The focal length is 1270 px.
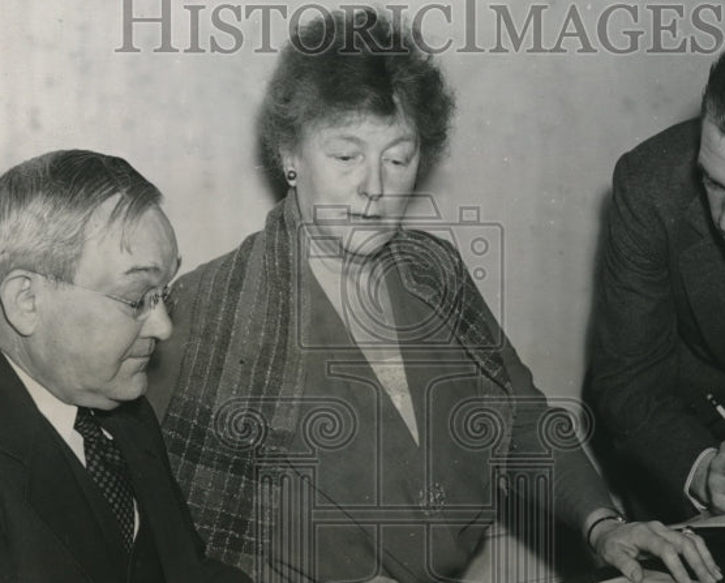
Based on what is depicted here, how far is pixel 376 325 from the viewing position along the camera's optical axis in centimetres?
208

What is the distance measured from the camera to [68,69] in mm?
2059

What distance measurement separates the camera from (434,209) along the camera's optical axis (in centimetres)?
207

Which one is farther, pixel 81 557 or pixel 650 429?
pixel 650 429

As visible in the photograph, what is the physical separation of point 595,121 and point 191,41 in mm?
677

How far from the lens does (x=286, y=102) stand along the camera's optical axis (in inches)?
80.5

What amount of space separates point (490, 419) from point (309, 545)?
1.20ft

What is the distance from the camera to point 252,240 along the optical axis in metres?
2.08

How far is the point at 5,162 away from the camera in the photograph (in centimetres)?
205

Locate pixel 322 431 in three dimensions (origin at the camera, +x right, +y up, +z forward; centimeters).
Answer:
(-6, -22, 204)

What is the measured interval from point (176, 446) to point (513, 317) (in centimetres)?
59

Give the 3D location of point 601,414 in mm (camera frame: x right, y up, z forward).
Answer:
(409, -210, 2160)

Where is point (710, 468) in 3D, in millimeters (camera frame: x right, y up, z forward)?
(587, -299, 2126)

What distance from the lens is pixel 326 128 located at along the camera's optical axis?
2.04 metres

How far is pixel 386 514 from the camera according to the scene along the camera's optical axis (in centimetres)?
205

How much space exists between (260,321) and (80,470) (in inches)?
15.2

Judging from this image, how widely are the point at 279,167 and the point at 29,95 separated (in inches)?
16.3

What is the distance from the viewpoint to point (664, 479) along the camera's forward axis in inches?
83.9

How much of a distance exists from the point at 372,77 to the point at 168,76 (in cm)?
33
